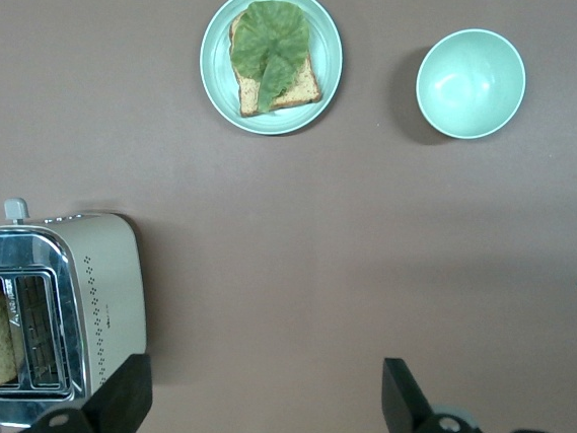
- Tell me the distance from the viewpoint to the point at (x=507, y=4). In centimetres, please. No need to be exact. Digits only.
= 54
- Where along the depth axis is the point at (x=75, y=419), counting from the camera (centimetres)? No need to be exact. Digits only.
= 10
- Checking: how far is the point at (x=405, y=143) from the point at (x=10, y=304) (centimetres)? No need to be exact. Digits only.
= 55
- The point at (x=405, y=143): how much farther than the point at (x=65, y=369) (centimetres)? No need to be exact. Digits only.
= 9
